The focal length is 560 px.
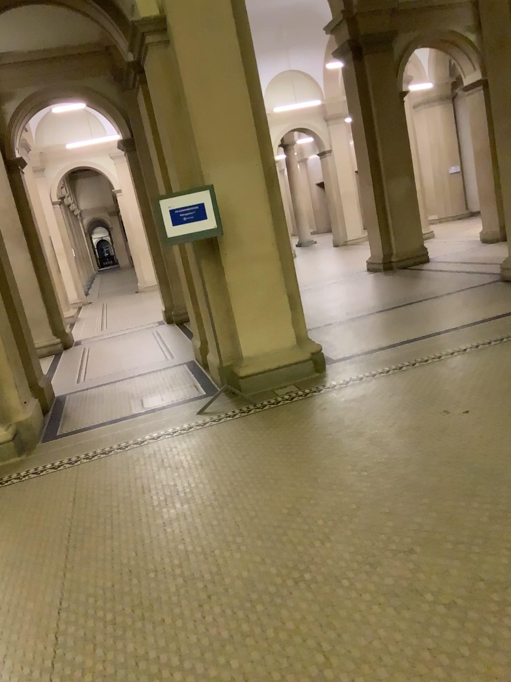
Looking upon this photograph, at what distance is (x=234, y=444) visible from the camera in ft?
12.9

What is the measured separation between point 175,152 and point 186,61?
29.1 inches

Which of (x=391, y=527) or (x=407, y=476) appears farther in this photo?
(x=407, y=476)

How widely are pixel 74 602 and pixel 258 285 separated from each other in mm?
3076

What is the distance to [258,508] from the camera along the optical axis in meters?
2.97

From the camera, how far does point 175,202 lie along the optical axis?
4.58m

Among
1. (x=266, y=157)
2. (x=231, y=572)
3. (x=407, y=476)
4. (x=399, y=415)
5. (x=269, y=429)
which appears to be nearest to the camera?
(x=231, y=572)

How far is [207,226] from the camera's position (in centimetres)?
463

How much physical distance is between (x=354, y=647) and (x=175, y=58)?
4.36 m

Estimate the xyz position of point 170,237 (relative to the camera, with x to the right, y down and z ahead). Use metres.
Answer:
(-0.69, -0.79, 4.65)

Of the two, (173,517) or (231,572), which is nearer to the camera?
(231,572)

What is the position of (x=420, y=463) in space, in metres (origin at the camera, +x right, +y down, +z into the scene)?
(0.90, 0.71, 3.07)

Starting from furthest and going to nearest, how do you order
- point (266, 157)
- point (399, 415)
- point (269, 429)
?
point (266, 157) > point (269, 429) > point (399, 415)

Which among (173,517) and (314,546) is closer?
(314,546)

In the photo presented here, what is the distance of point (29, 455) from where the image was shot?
4520mm

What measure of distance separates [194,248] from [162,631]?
3329 millimetres

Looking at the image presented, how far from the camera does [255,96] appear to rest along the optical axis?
4.88m

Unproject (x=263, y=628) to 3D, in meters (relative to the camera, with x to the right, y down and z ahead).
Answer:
(0.03, 1.09, 2.09)

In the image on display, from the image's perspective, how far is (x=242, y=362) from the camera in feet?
16.2

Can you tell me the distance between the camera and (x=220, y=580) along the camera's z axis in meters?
2.42

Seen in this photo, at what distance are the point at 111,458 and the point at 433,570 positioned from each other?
257cm

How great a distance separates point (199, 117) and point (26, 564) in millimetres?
3560

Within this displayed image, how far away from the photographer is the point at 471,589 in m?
2.07
